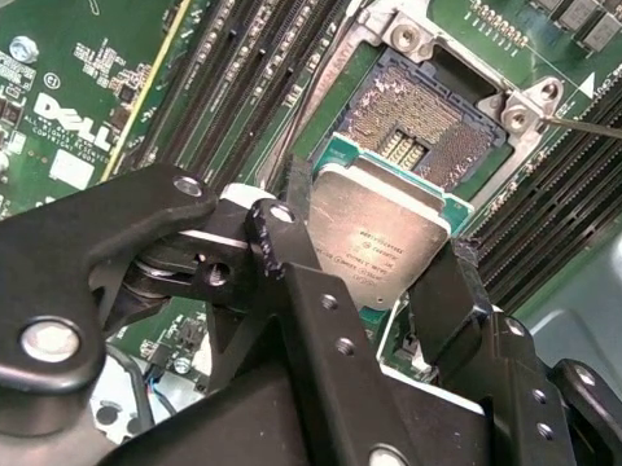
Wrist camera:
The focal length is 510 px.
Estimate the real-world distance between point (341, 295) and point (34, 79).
~14.1 cm

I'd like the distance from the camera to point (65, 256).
~7.7 cm

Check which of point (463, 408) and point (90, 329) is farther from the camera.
point (463, 408)

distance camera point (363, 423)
~6.6 cm

